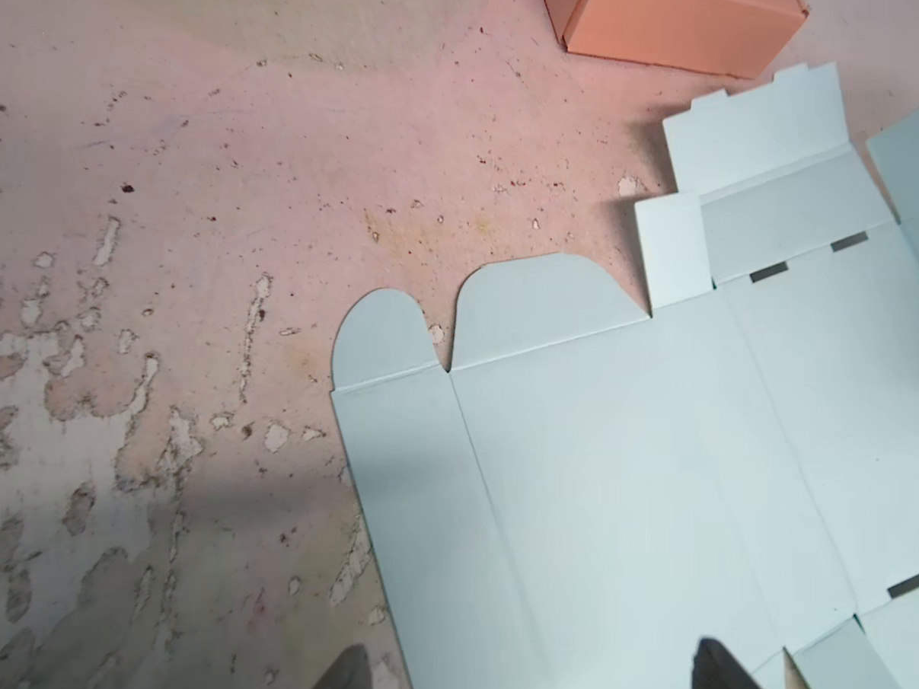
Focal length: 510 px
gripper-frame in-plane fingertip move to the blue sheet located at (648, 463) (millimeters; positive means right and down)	[52, 42]
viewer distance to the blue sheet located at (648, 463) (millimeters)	215
